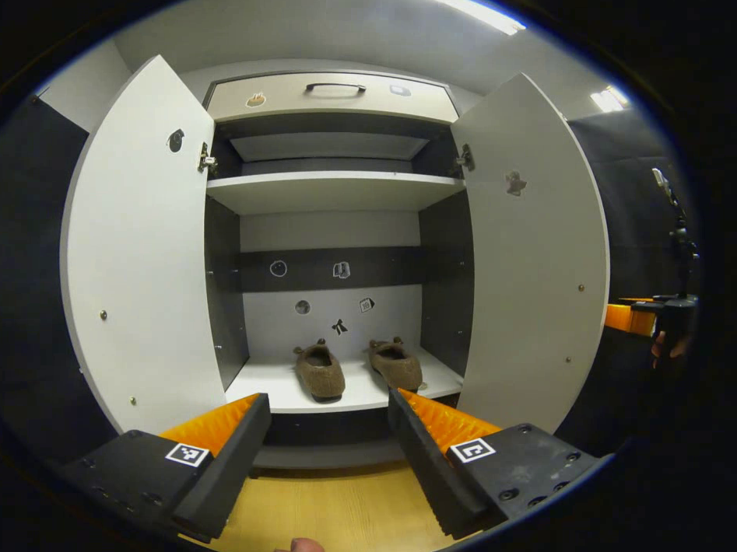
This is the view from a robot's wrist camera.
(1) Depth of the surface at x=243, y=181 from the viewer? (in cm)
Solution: Looks like 34.8 centimeters.
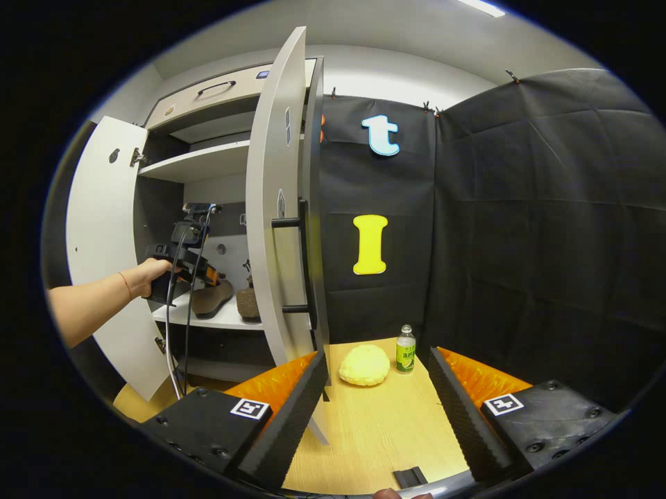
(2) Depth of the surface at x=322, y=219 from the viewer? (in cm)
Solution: Looks like 103.4 centimeters.
